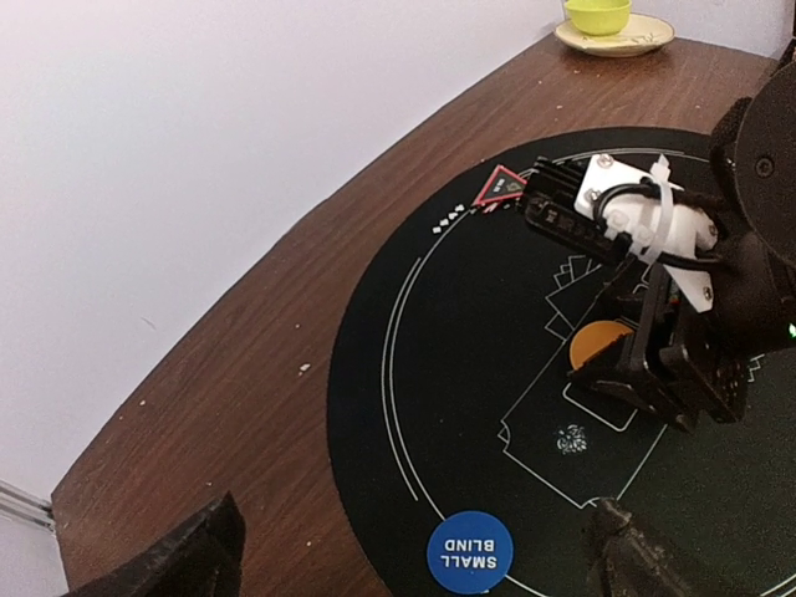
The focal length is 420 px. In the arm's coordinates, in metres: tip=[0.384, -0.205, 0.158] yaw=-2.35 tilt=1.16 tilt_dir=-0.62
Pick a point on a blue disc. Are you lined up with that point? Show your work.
Blue disc: at (470, 546)
Going straight down, the gripper lands at: (501, 569)
Offset right in the picture ≈ -0.016 m
Offset up in the picture ≈ 0.015 m
Picture right, in the arm's axes = (cos(yaw), sin(yaw)) = (cos(-2.35), sin(-2.35)) = (-0.703, -0.711)
Picture up, in the arm's axes = (-sin(yaw), cos(yaw)) = (0.711, -0.703)
Move = offset right × picture right + offset up × picture up = -0.016 × (-0.703, -0.711) + 0.015 × (0.711, -0.703) = (0.022, 0.001) m
Target = tip + move = (0.384, -0.205) + (0.022, 0.001) = (0.406, -0.204) m
Length of the move = √(0.022² + 0.001²) = 0.022 m
Lined up (within 0.02 m)? 0.022 ≥ 0.02, so no
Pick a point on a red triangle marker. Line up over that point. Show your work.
Red triangle marker: at (504, 185)
Going straight down, the gripper lands at: (501, 569)
Offset right in the picture ≈ 0.044 m
Offset up in the picture ≈ 0.307 m
Picture right, in the arm's axes = (cos(yaw), sin(yaw)) = (cos(-2.35), sin(-2.35)) = (-0.703, -0.711)
Picture up, in the arm's axes = (-sin(yaw), cos(yaw)) = (0.711, -0.703)
Move = offset right × picture right + offset up × picture up = 0.044 × (-0.703, -0.711) + 0.307 × (0.711, -0.703) = (0.187, -0.247) m
Target = tip + move = (0.384, -0.205) + (0.187, -0.247) = (0.571, -0.452) m
Length of the move = √(0.187² + (-0.247)²) = 0.310 m
Already lined up (within 0.02 m)? 0.310 ≥ 0.02, so no
